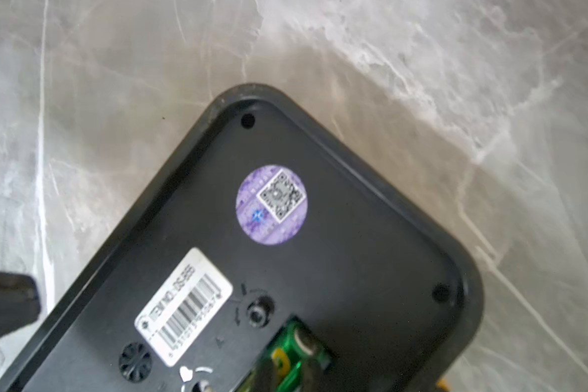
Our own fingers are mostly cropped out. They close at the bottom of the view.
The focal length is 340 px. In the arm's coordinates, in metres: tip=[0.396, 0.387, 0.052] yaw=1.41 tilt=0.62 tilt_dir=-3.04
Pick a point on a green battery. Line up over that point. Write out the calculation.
Green battery: at (299, 347)
Where the gripper would land: (289, 374)
Offset right in the image ≈ 0.003 m
Offset up in the image ≈ 0.007 m
Image right, in the arm's axes = (cos(yaw), sin(yaw)) = (cos(1.41), sin(1.41)) = (0.160, 0.987)
Image up, in the arm's axes = (-sin(yaw), cos(yaw)) = (-0.987, 0.160)
Move = offset right * image right + offset up * image up = 0.003 * (0.160, 0.987) + 0.007 * (-0.987, 0.160) = (-0.006, 0.004) m
New position = tip + move = (0.396, 0.387) + (-0.006, 0.004) = (0.390, 0.391) m
Length of the move = sqrt((-0.006)^2 + 0.004^2) = 0.007 m
Lined up to begin with (within 0.02 m)? 0.007 < 0.02, so yes
